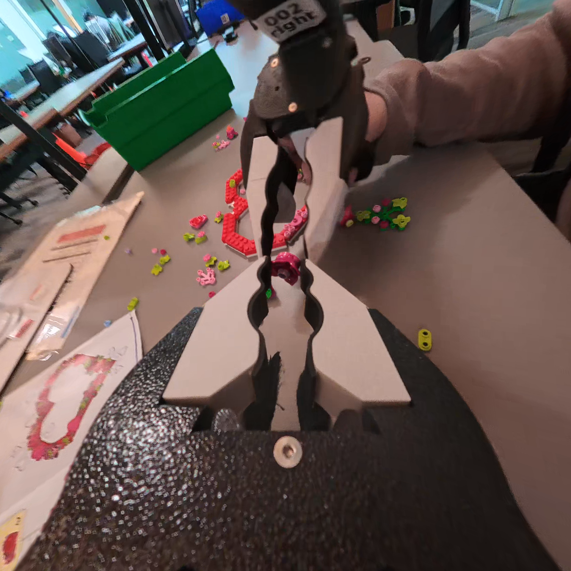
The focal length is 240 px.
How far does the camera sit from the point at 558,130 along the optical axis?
26.1cm

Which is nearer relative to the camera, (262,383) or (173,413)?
(173,413)

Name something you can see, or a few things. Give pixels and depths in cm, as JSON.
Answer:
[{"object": "green bin", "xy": [161, 105], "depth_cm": 46.9}]

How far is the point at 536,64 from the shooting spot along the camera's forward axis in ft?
0.716

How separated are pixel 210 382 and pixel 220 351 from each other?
0.036 feet

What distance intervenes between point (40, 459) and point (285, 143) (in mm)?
345

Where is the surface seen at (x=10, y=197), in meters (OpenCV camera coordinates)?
(-3.791, -1.208, 3.304)

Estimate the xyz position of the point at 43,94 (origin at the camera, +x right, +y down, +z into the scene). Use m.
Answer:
(-4.088, -3.230, 4.043)

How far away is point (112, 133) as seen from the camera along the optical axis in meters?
0.450

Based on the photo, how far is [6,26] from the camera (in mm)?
4106

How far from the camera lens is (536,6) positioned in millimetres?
1968

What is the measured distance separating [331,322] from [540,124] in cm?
34.7

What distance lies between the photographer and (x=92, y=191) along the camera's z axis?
53.6 cm

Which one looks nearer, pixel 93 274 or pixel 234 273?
pixel 234 273

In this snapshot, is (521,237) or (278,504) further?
(521,237)

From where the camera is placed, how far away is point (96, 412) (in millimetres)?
217

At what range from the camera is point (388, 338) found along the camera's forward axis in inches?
3.22

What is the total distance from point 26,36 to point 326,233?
7621 millimetres
